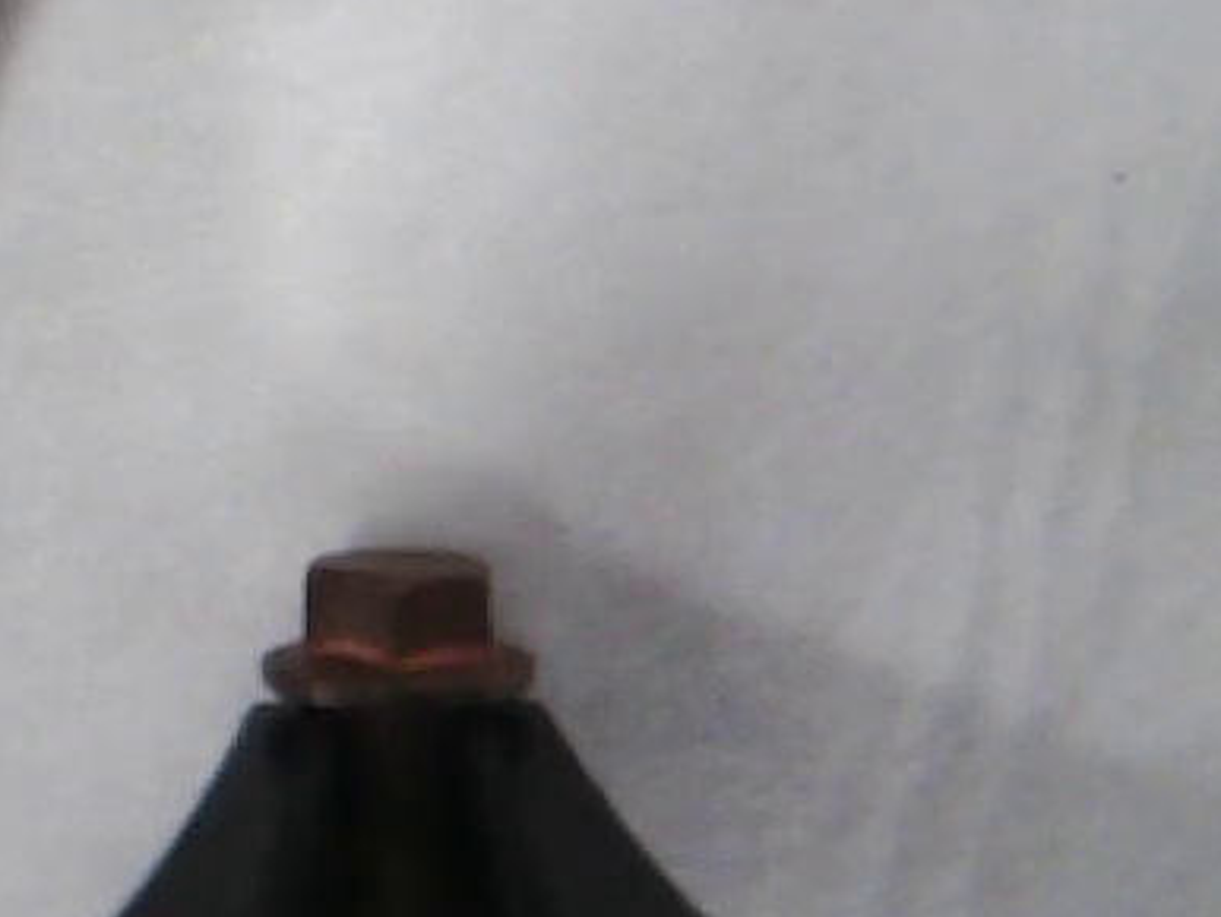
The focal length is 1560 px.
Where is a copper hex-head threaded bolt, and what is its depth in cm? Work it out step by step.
Location: (400, 621)
Endpoints: (400, 551), (400, 697)
Apparent size = 697 - 551 = 146 px
Physical size ~ 1.1 cm
Distance from the camera = focal length * physical size / apparent size = 1560 * 1.1 / 146 = 11.8 cm
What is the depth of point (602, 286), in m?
0.118
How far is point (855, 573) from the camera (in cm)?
11.5
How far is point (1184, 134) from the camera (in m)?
0.113
